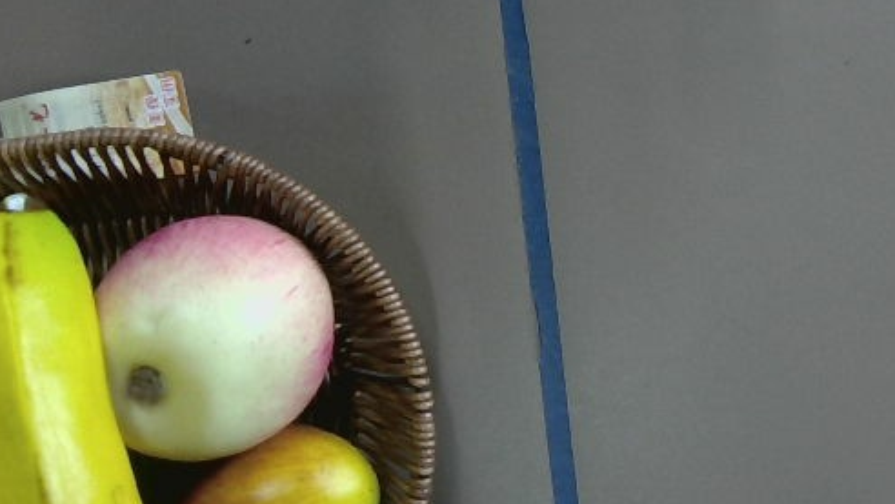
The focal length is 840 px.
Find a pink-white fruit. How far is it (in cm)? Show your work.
Location: (215, 310)
Endpoints: (202, 216), (237, 452)
Apparent size = sqrt((237 - 202)^2 + (452 - 216)^2) = 239 px
Real size: about 8.1 cm
Depth = focal length * real size / apparent size = 840 * 8.1 / 239 = 28.5 cm
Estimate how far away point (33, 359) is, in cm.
24.8
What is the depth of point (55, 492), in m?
0.236
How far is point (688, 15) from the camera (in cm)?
34.9
